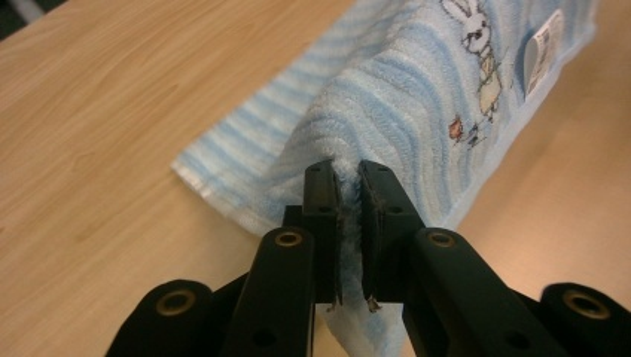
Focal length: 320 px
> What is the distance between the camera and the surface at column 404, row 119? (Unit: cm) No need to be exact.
14 cm.
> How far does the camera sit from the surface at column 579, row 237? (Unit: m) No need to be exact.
0.22 m.
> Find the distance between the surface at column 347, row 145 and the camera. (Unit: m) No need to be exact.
0.13 m.
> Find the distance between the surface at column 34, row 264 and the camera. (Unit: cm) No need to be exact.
24 cm.
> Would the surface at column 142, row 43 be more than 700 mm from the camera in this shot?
Nope.
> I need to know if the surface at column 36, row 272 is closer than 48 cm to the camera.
Yep.
